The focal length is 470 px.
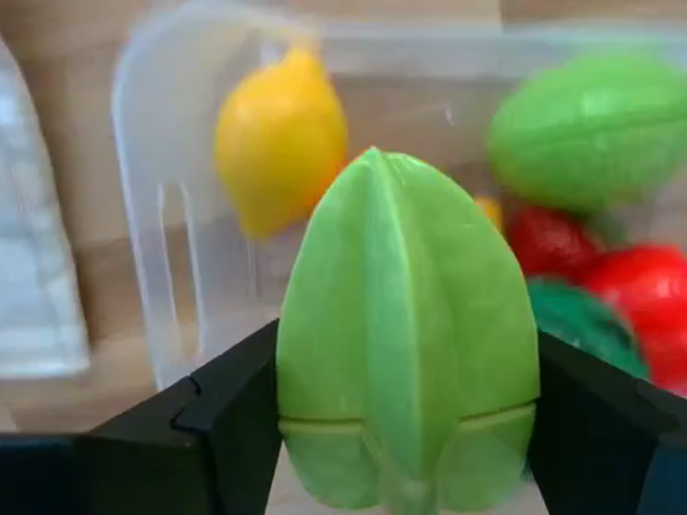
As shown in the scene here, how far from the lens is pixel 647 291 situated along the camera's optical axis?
0.498ft

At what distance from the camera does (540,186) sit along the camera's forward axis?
0.148 m

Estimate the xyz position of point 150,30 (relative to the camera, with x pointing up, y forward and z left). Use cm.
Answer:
(8.2, 17.0, 7.0)

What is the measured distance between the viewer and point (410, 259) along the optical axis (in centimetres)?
7.4

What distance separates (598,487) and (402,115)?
0.475 ft

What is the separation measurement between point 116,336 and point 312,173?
0.414 feet

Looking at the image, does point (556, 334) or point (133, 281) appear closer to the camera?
point (556, 334)

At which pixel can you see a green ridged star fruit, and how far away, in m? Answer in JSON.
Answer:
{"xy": [405, 329], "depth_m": 0.074}

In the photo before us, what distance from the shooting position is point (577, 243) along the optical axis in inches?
6.40

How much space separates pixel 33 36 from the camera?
0.171 m

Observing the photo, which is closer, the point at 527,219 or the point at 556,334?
the point at 556,334

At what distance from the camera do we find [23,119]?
16.5cm

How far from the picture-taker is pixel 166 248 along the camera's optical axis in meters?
0.196

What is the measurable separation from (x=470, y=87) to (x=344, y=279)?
0.129 meters

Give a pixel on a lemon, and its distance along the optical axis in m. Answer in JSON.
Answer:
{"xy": [276, 136], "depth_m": 0.142}

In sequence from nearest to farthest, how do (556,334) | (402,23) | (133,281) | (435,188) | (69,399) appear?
(435,188)
(556,334)
(402,23)
(133,281)
(69,399)

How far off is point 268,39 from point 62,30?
0.074 metres

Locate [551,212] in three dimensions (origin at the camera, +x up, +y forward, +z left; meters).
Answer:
(0.016, 0.163, -0.075)

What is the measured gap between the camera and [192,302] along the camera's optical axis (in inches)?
8.05
